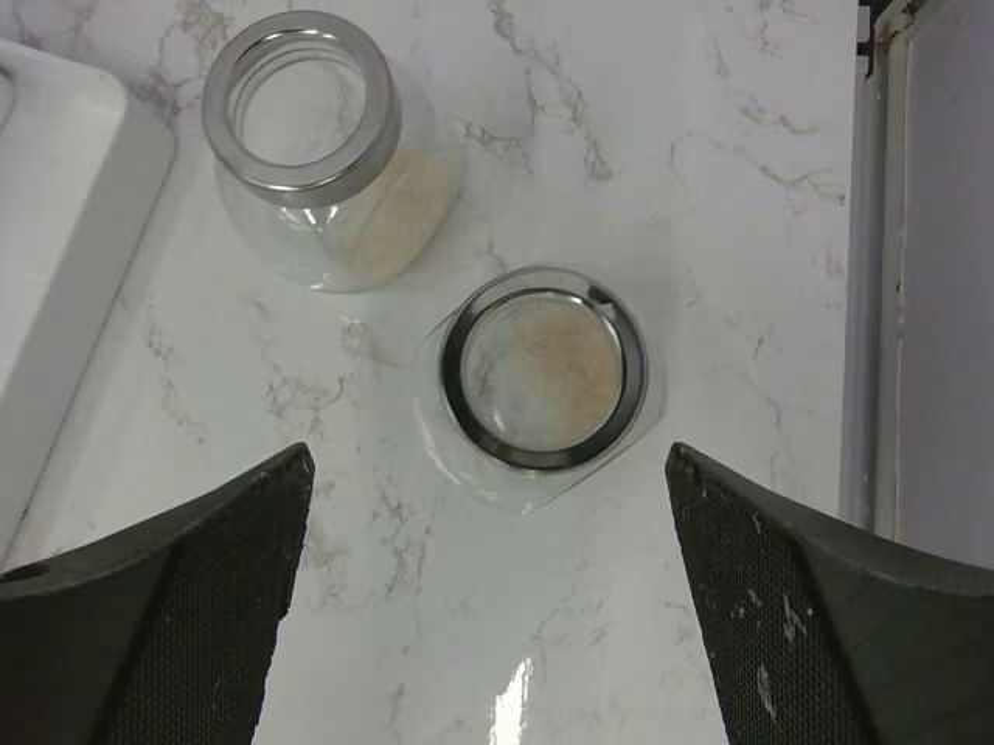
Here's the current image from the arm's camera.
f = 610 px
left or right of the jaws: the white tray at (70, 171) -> left
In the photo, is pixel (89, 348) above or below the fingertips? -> above
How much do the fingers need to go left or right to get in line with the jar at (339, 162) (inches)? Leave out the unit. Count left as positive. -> 2.0
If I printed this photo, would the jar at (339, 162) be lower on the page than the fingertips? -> no
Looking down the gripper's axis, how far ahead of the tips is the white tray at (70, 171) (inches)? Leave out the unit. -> 8.3
